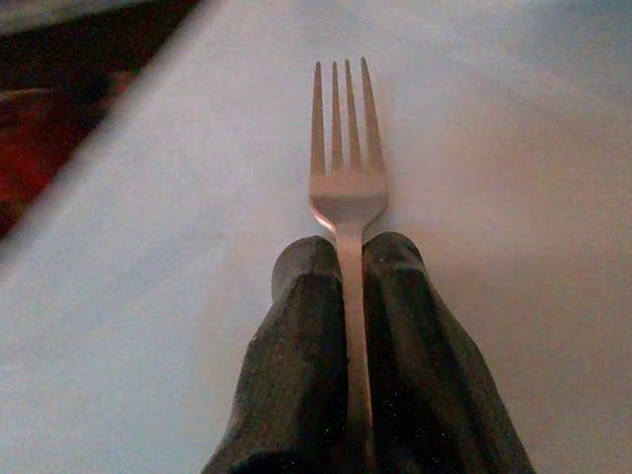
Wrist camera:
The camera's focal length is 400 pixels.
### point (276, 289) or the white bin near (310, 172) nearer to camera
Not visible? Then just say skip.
skip

### depth from camera for point (280, 217)
In centimetres, please.
12.2 cm.

### Give the pixel coordinates of a fork. Not visible? Then just say skip.
(348, 178)

### Estimate depth: point (208, 268). In centimetres, please.
11.7 cm.

